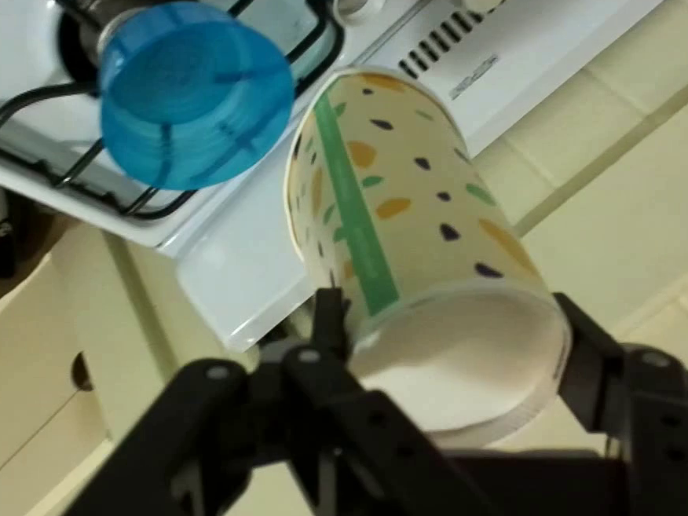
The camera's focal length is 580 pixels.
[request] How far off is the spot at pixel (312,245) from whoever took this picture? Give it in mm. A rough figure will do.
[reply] 176 mm
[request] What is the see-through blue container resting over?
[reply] It is over the black metal grate of the white stove.
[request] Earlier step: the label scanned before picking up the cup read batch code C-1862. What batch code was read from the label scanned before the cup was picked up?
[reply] The batch code was C-1862.
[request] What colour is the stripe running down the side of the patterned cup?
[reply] The stripe is green.
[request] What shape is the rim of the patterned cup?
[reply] Round
